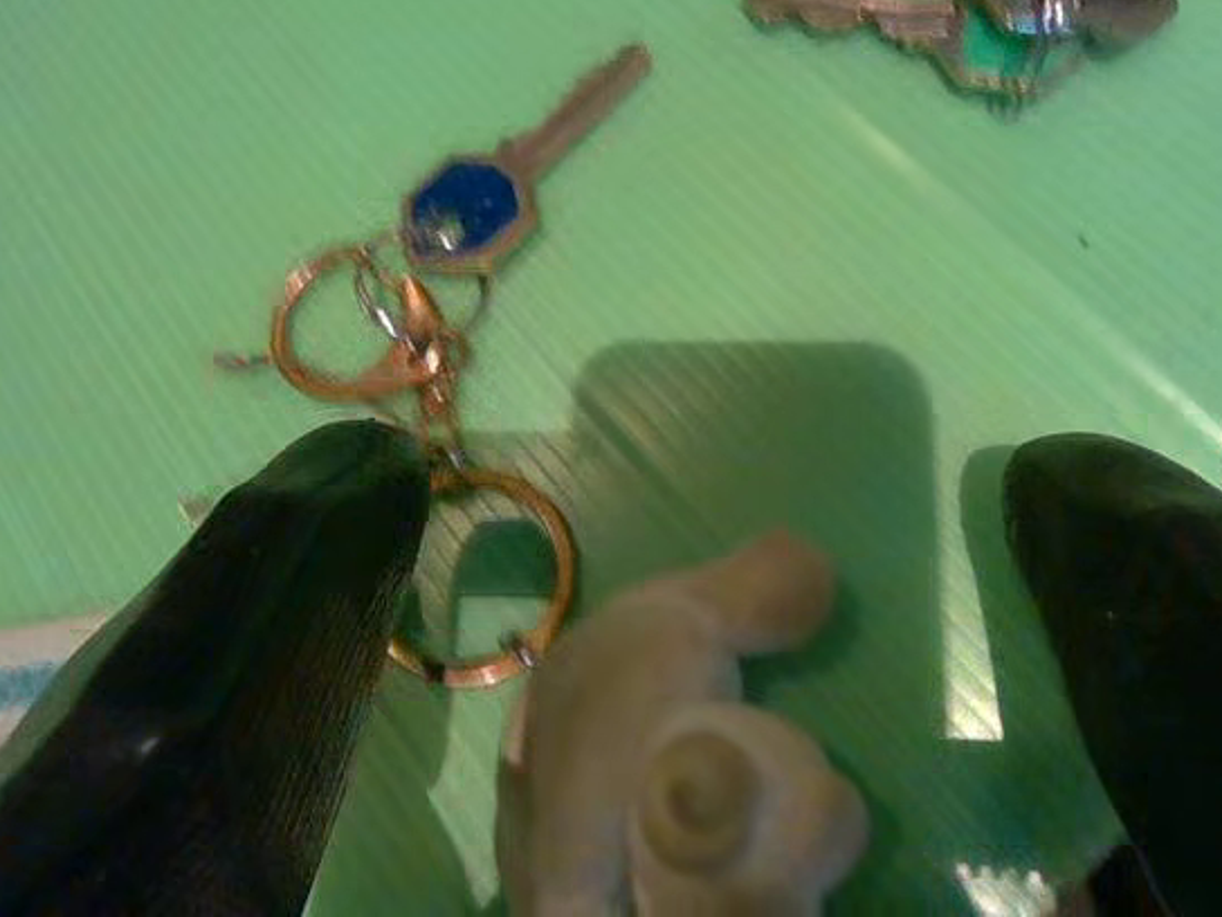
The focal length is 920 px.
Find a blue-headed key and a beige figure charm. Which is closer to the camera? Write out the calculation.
Blue-headed key: at (468, 219), depth ≈ 12.7 cm
Beige figure charm: at (657, 794), depth ≈ 8.4 cm
Compare the depths: 8.4 < 12.7
Closer to the camera: beige figure charm
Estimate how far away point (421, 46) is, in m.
0.147
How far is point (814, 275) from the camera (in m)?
0.123
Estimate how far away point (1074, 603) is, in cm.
8.4
